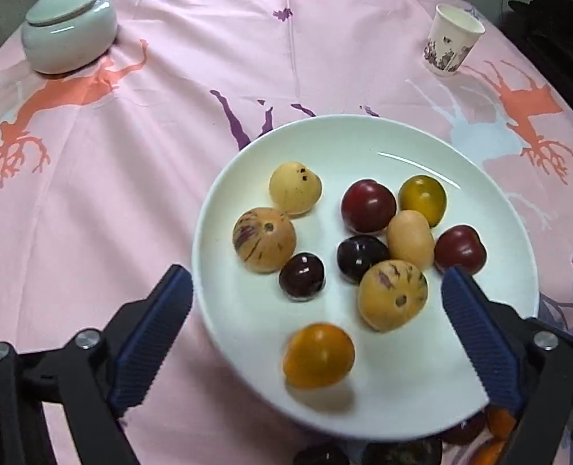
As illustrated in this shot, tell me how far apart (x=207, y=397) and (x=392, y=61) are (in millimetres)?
426

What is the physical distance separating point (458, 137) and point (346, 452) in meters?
0.323

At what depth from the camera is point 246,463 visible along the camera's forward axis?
182 mm

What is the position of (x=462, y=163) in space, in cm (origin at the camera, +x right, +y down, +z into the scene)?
(15.6, -5.8, 28.1)

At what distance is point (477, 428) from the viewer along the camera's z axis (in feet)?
0.594

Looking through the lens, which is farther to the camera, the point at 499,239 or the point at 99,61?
the point at 99,61

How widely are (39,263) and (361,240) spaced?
24.4 cm

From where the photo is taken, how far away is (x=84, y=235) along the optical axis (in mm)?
245

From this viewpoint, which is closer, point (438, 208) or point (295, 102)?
point (438, 208)

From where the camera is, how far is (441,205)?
0.814 ft

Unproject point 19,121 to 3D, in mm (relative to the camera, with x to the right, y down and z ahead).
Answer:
(-306, -107, 299)

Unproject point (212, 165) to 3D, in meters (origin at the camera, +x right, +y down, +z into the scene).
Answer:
(-0.064, -0.056, 0.292)

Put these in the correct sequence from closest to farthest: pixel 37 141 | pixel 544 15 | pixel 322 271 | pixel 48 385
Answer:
pixel 48 385
pixel 322 271
pixel 37 141
pixel 544 15

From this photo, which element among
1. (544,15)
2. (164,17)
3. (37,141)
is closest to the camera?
(37,141)

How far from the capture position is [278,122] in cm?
32.5

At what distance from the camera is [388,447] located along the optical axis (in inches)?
6.96

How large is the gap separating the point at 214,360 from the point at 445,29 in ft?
1.413

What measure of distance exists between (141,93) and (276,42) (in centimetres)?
18.4

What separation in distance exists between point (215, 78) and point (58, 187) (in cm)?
20.0

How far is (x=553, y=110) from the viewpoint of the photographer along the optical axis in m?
0.372

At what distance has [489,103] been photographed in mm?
373

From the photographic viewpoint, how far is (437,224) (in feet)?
0.834
